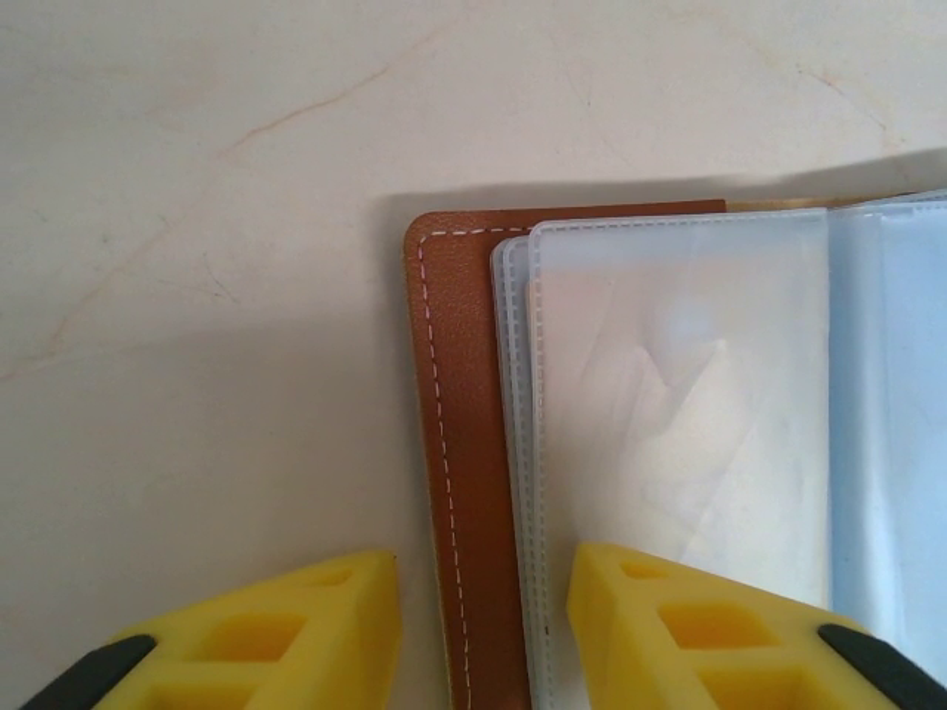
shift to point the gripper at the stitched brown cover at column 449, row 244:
Left 6mm, up 48mm.
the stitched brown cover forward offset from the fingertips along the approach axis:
18mm.
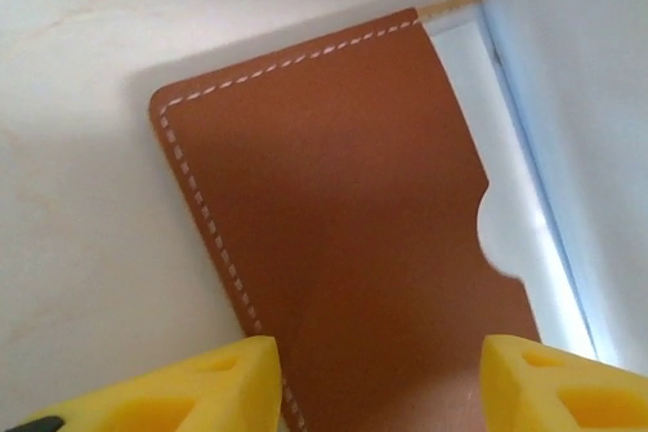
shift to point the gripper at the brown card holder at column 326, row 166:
Left 11mm, up 27mm.
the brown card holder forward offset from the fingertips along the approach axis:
27mm.
